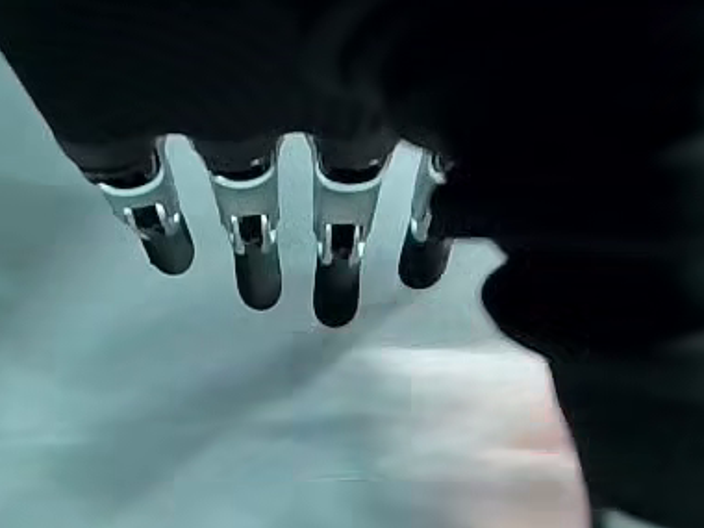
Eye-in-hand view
> What is the depth value of the point at (345, 108)? Use a full sentence.
Measured from the camera, the point at (345, 108) is 8 cm away.
> the depth at the point at (495, 314)? Use a full sentence.
In this image, the depth of the point at (495, 314) is roughly 8 cm.
> For this image, determine the depth of the point at (43, 26). Use a full sentence.
The range from the camera to the point at (43, 26) is 7 cm.
> the depth at the point at (110, 126)? Use a full sentence.
The camera is separated from the point at (110, 126) by 8 cm.
> Is the gap between the camera and the point at (658, 478) smaller than 14 cm? (Y/N)
Y
> So how far away from us is the point at (421, 102) in this picture? Use a full sentence.
The scene depth at the point at (421, 102) is 6 cm.
